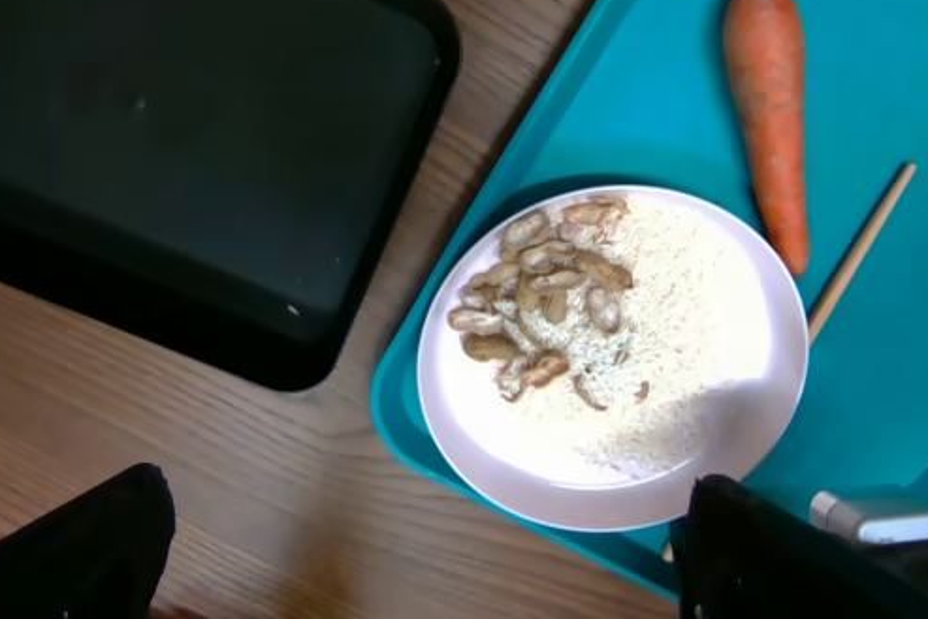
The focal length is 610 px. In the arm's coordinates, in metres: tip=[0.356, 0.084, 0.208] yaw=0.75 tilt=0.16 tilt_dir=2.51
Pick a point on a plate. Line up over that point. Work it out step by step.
Plate: pixel (618, 349)
Going straight down, the gripper lands at: (442, 220)
Error right in the image ≈ 0.087 m
Error up in the image ≈ -0.058 m
Image right, in the arm's axes = (cos(yaw), sin(yaw)) = (cos(0.75), sin(0.75)) = (0.732, 0.682)
Image up, in the arm's axes = (-sin(yaw), cos(yaw)) = (-0.682, 0.732)
Move = error right * image right + error up * image up = 0.087 * (0.732, 0.682) + (-0.058) * (-0.682, 0.732) = (0.103, 0.017) m
Goal = tip + move = (0.356, 0.084) + (0.103, 0.017) = (0.459, 0.101) m
Length of the move = sqrt(0.103^2 + 0.017^2) = 0.104 m
Lined up already (within 0.02 m)? 0.104 >= 0.02, so no
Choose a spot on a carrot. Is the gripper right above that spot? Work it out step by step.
Carrot: pixel (767, 111)
Going straight down, the gripper lands at: (442, 220)
Error right in the image ≈ 0.134 m
Error up in the image ≈ 0.054 m
Image right, in the arm's axes = (cos(yaw), sin(yaw)) = (cos(0.75), sin(0.75)) = (0.732, 0.682)
Image up, in the arm's axes = (-sin(yaw), cos(yaw)) = (-0.682, 0.732)
Move = error right * image right + error up * image up = 0.134 * (0.732, 0.682) + 0.054 * (-0.682, 0.732) = (0.061, 0.131) m
Goal = tip + move = (0.356, 0.084) + (0.061, 0.131) = (0.417, 0.215) m
Length of the move = sqrt(0.061^2 + 0.131^2) = 0.145 m
Lined up (within 0.02 m)? 0.145 >= 0.02, so no
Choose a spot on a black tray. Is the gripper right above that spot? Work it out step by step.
Black tray: pixel (149, 130)
Going straight down, the gripper lands at: (442, 220)
Error right in the image ≈ -0.138 m
Error up in the image ≈ 0.041 m
Image right, in the arm's axes = (cos(yaw), sin(yaw)) = (cos(0.75), sin(0.75)) = (0.732, 0.682)
Image up, in the arm's axes = (-sin(yaw), cos(yaw)) = (-0.682, 0.732)
Move = error right * image right + error up * image up = -0.138 * (0.732, 0.682) + 0.041 * (-0.682, 0.732) = (-0.129, -0.064) m
Goal = tip + move = (0.356, 0.084) + (-0.129, -0.064) = (0.227, 0.020) m
Length of the move = sqrt((-0.129)^2 + (-0.064)^2) = 0.144 m
Lined up (within 0.02 m)? 0.144 >= 0.02, so no
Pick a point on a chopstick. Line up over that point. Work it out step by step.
Chopstick: pixel (863, 241)
Going straight down, the gripper lands at: (442, 220)
Error right in the image ≈ 0.200 m
Error up in the image ≈ -0.004 m
Image right, in the arm's axes = (cos(yaw), sin(yaw)) = (cos(0.75), sin(0.75)) = (0.732, 0.682)
Image up, in the arm's axes = (-sin(yaw), cos(yaw)) = (-0.682, 0.732)
Move = error right * image right + error up * image up = 0.200 * (0.732, 0.682) + (-0.004) * (-0.682, 0.732) = (0.149, 0.133) m
Goal = tip + move = (0.356, 0.084) + (0.149, 0.133) = (0.505, 0.217) m
Length of the move = sqrt(0.149^2 + 0.133^2) = 0.200 m
Lined up already (within 0.02 m)? 0.200 >= 0.02, so no
